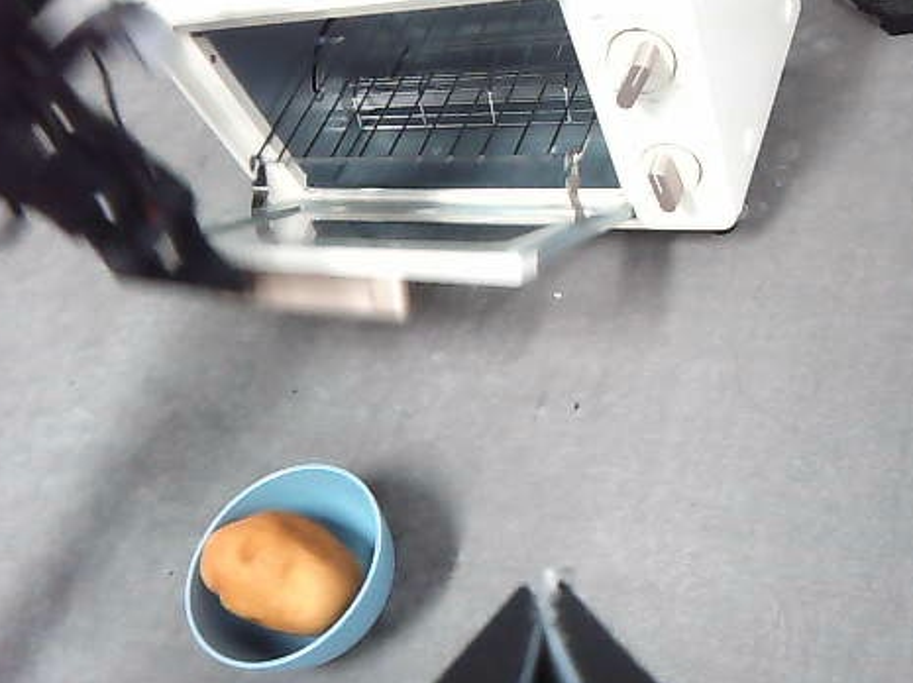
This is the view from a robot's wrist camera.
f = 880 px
Compared with 3 in, is the potato narrower?

yes

what move in the camera's directions, left/right, up/down and forward/back, gets the blue bowl at x=322, y=491 to where the potato at x=279, y=570 is?

left 0.4 in, down 1.5 in, back 2.1 in

